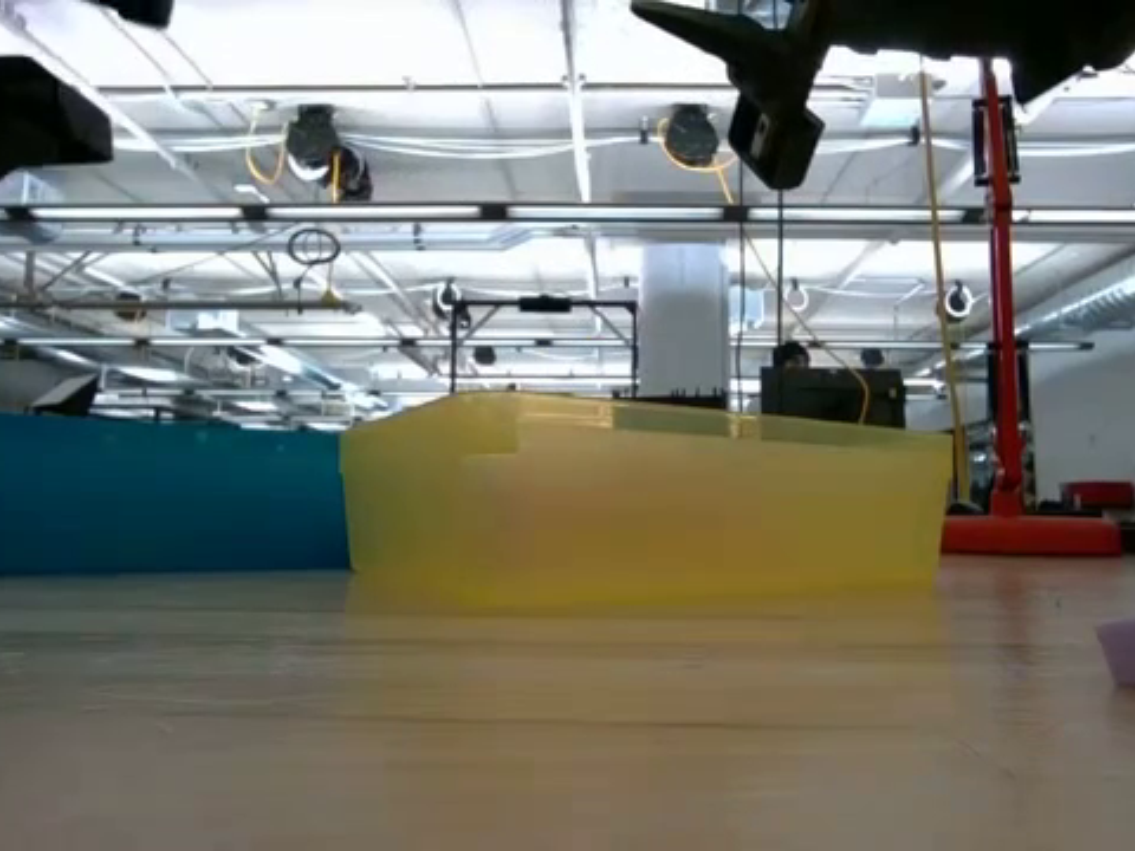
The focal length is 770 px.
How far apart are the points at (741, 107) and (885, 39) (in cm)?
7.7
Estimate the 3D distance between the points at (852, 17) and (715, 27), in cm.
6.3
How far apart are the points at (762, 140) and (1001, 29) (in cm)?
11.4
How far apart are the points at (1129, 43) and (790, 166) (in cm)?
18.0
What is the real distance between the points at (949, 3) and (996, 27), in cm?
3.3
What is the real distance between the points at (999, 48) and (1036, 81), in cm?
2.6
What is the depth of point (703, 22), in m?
0.32
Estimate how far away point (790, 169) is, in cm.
36.5
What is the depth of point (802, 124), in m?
0.35
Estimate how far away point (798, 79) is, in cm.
36.2
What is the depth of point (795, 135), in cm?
35.3
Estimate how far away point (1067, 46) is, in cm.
35.5
